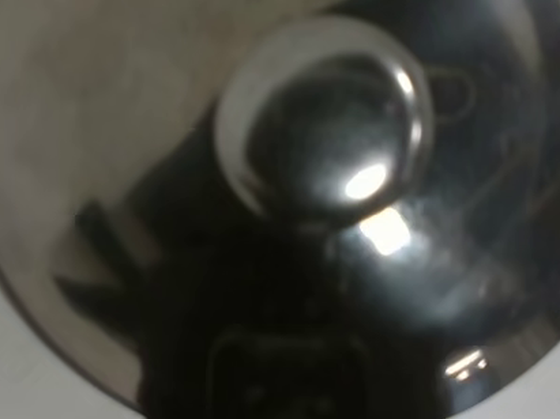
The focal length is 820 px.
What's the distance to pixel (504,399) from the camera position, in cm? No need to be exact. 24
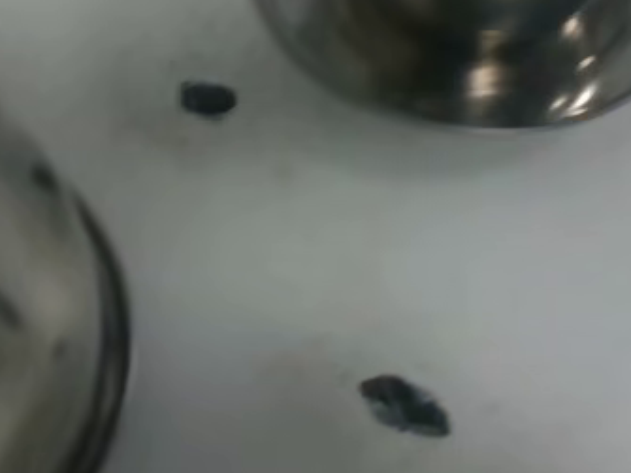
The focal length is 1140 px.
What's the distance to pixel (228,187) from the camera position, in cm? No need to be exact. 24
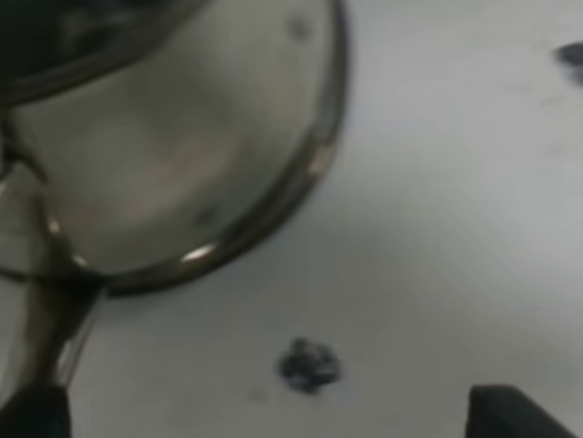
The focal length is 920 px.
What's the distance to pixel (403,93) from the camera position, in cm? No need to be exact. 19
